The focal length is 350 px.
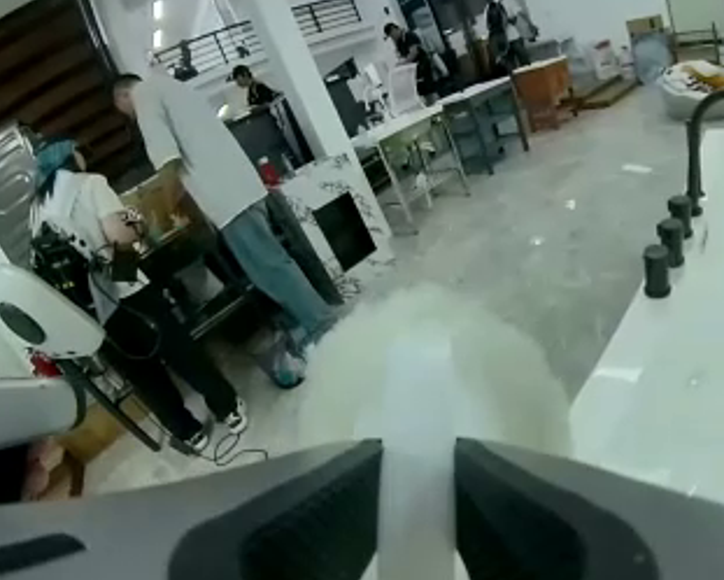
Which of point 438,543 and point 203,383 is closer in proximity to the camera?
point 438,543

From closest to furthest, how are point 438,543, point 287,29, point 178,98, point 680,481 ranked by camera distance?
point 438,543 → point 680,481 → point 178,98 → point 287,29

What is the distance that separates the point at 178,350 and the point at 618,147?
3.328m

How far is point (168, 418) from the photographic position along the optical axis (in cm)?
163.6

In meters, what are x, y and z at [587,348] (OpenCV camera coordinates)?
(0.793, 0.217, 1.087)

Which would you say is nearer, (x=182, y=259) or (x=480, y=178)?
(x=182, y=259)

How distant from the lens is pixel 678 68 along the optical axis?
2.136 metres

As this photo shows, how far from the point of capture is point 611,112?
3.085m

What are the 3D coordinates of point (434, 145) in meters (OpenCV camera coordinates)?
(0.679, -1.411, 3.211)

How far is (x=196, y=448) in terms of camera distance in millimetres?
1652

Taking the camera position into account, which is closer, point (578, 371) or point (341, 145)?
point (578, 371)

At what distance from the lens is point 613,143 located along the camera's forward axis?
2.390 meters

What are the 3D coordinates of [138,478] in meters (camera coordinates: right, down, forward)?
(-1.225, 1.008, 1.672)

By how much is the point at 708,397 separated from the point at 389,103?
3.248 metres

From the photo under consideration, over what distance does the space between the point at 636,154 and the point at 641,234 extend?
1208mm

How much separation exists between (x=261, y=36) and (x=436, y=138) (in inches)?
71.28

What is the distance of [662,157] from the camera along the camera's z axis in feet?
6.053

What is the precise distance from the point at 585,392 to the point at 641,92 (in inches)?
203.63

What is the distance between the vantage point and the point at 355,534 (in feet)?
0.295

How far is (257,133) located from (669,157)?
117.02 inches

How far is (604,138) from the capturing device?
2561mm

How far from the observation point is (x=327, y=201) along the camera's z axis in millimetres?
2020

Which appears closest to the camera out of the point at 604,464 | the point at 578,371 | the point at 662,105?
the point at 604,464
